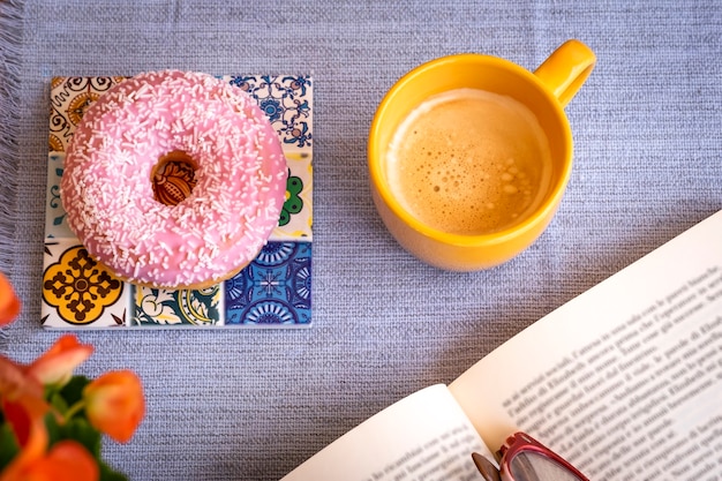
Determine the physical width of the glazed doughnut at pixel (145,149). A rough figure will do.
3 in
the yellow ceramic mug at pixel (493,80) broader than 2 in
yes
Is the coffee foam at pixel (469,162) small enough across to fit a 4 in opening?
yes
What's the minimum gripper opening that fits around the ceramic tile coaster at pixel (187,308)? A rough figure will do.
5 in
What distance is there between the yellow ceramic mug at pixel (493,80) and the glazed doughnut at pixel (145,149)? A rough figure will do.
6 in
